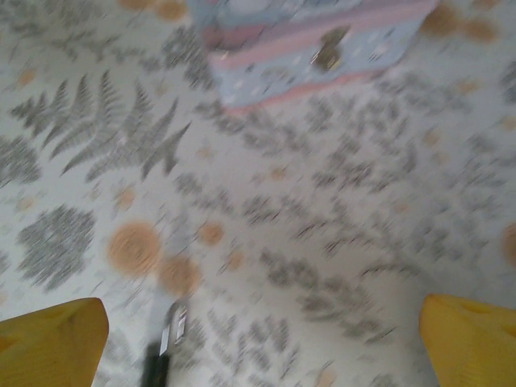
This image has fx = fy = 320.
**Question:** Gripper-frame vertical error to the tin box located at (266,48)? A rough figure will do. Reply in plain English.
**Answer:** The up/down move of the end effector in its own frame that lines it up with the tin box located at (266,48) is 7 cm up.

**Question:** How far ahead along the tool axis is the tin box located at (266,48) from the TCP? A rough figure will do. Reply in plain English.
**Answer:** Projected onto the approach axis, the distance from the fingertips to the tin box located at (266,48) comes to 15 cm.

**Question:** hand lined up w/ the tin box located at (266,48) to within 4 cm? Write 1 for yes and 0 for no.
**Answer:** 0

